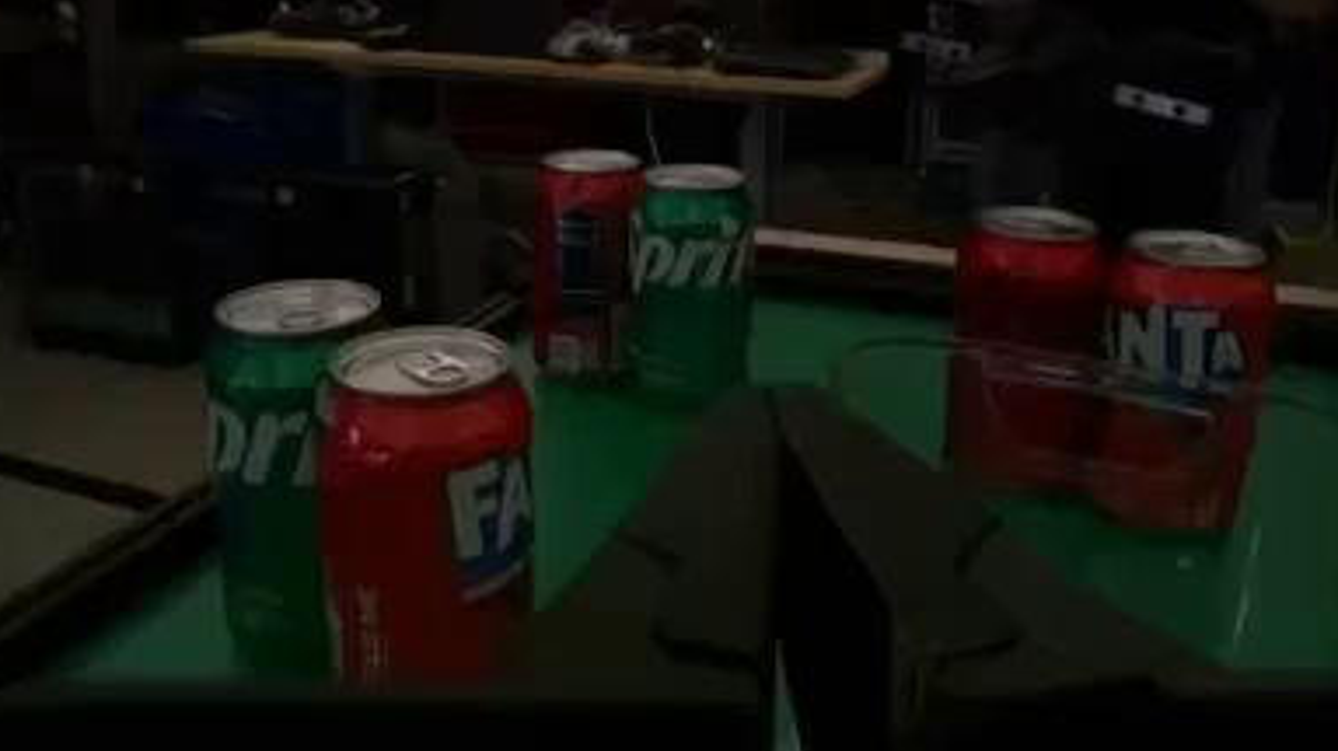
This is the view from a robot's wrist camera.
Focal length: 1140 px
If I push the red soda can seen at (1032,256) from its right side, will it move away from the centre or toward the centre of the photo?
toward the centre

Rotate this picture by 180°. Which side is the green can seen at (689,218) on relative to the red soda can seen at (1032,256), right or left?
right

